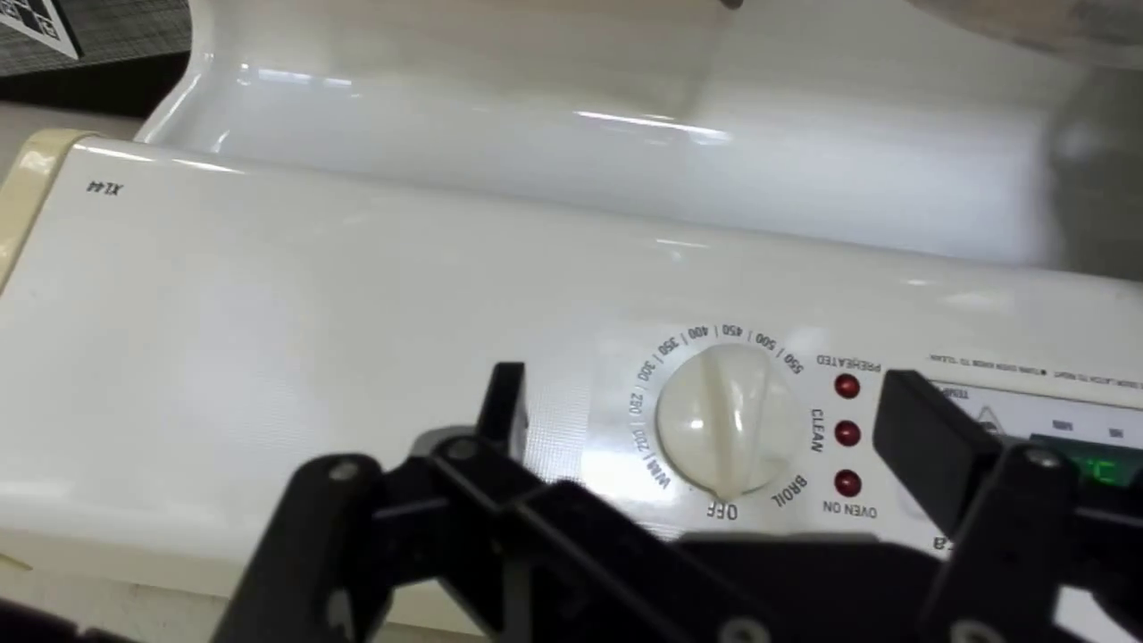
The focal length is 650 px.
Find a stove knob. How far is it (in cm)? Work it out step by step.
Position in the image: (730, 421)
Edges: (688, 359), (763, 487)
Apparent size = sqrt((763 - 688)^2 + (487 - 359)^2) = 148 px
Actual size: about 5.2 cm
Depth = focal length * actual size / apparent size = 650 * 5.2 / 148 = 22.8 cm
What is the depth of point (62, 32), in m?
0.521
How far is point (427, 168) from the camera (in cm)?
37.5
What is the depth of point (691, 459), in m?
0.230
